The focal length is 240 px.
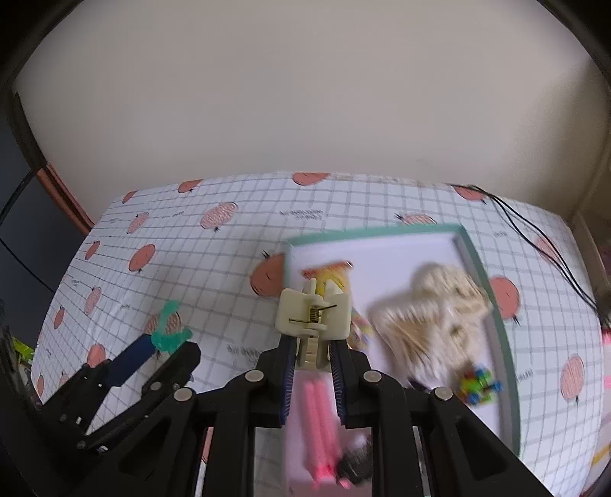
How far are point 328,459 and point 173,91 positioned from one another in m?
0.656

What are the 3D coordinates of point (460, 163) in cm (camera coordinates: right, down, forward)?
(28.4, -20.0, 34.2)

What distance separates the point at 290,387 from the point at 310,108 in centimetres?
42.1

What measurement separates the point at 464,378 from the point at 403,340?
0.243 feet

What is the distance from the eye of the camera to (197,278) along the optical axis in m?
0.310

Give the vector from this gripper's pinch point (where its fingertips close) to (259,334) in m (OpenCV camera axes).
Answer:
(-0.057, 0.035, 0.121)

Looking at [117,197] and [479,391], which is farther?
[117,197]

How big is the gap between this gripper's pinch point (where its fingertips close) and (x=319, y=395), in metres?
0.091

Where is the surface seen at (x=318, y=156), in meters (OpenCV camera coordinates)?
(0.018, -0.221, 0.422)

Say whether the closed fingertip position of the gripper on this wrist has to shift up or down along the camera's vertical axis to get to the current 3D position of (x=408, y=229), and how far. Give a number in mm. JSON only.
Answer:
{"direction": "up", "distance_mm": 86}

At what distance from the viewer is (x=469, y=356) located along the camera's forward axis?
16.8 centimetres

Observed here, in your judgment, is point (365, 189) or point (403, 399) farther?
point (365, 189)

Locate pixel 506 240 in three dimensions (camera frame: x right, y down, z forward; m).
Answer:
(0.296, -0.044, 0.259)

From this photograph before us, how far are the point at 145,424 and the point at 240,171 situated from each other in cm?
52.8

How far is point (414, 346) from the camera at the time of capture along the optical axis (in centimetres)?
17.6

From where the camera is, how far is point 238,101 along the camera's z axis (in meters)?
0.353

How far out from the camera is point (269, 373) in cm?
8.1

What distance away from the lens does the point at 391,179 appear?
0.359 m

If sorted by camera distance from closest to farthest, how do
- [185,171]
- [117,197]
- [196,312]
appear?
[196,312] → [185,171] → [117,197]

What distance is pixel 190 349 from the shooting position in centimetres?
13.3

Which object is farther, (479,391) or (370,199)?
(370,199)

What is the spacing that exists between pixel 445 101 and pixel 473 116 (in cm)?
5.8

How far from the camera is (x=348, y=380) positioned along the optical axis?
0.253 ft

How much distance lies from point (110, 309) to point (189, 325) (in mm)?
209

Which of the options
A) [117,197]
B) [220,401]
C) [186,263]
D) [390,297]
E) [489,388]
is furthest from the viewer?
[117,197]

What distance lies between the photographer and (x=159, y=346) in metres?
0.149

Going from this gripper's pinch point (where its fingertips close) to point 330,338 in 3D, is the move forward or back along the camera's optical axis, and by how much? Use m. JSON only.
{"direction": "back", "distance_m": 0.025}
